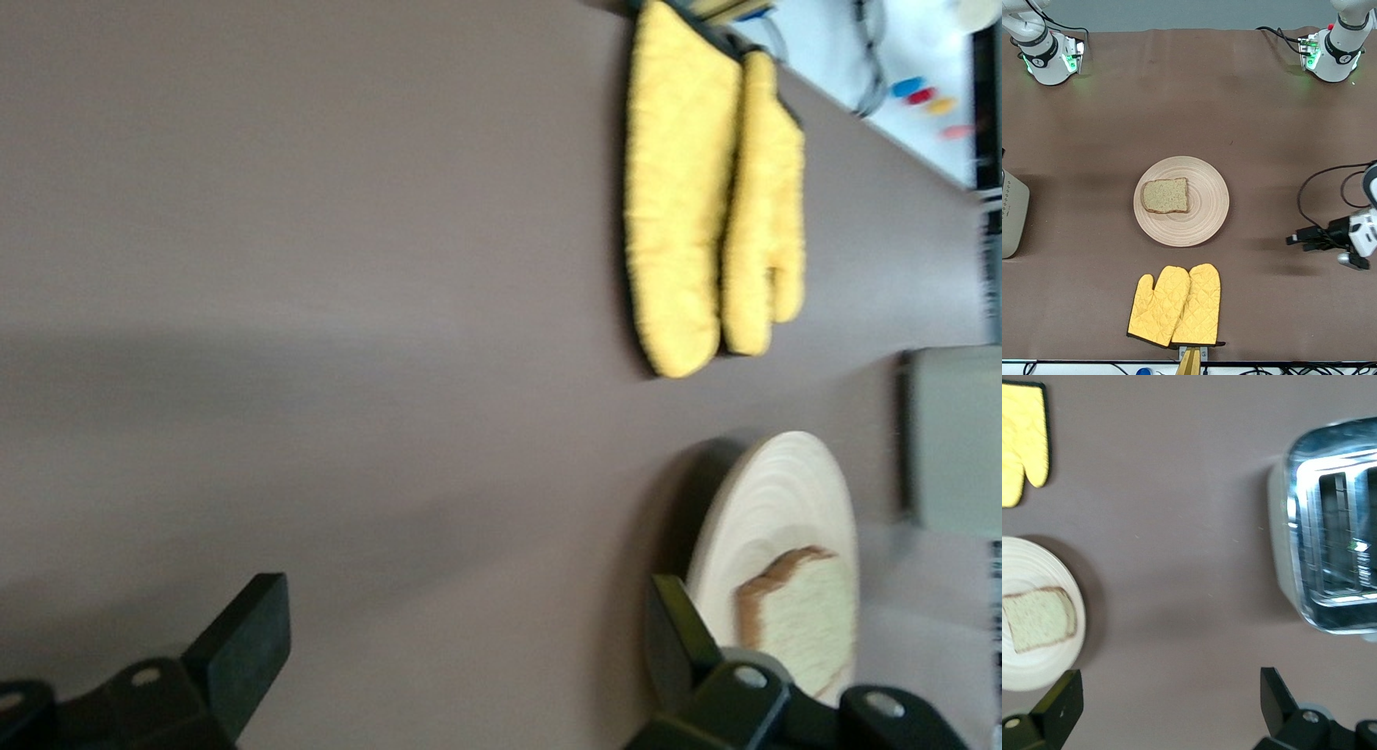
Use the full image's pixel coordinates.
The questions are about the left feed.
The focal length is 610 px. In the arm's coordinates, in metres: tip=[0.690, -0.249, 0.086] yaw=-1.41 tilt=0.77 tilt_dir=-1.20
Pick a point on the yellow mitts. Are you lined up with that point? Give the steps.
Yellow mitts: pixel (706, 187)
Spot straight below the gripper: (315, 558)
Offset right in the picture ≈ 0.268 m
Offset up in the picture ≈ 0.205 m
Picture right, in the arm's axes = (cos(yaw), sin(yaw)) = (cos(-1.41), sin(-1.41)) = (0.160, -0.987)
Picture up, in the arm's axes = (-sin(yaw), cos(yaw)) = (0.987, 0.160)
Move = offset right × picture right + offset up × picture up = 0.268 × (0.160, -0.987) + 0.205 × (0.987, 0.160) = (0.245, -0.232) m
Target = tip + move = (0.690, -0.249) + (0.245, -0.232) = (0.935, -0.481) m
Distance to move = √(0.245² + (-0.232)²) = 0.337 m
Lined up (within 0.02 m)? 0.337 ≥ 0.02, so no
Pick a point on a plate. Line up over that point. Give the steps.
Plate: pixel (749, 532)
Spot straight below the gripper: (315, 558)
Offset right in the picture ≈ 0.302 m
Offset up in the picture ≈ -0.030 m, after correcting for the viewing angle (in raw pixels, the point is above the landing spot)
Picture right, in the arm's axes = (cos(yaw), sin(yaw)) = (cos(-1.41), sin(-1.41)) = (0.160, -0.987)
Picture up, in the arm's axes = (-sin(yaw), cos(yaw)) = (0.987, 0.160)
Move = offset right × picture right + offset up × picture up = 0.302 × (0.160, -0.987) + (-0.030) × (0.987, 0.160) = (0.019, -0.303) m
Target = tip + move = (0.690, -0.249) + (0.019, -0.303) = (0.709, -0.552) m
Distance to move = √(0.019² + (-0.303)²) = 0.304 m
Already lined up (within 0.02 m)? 0.304 ≥ 0.02, so no
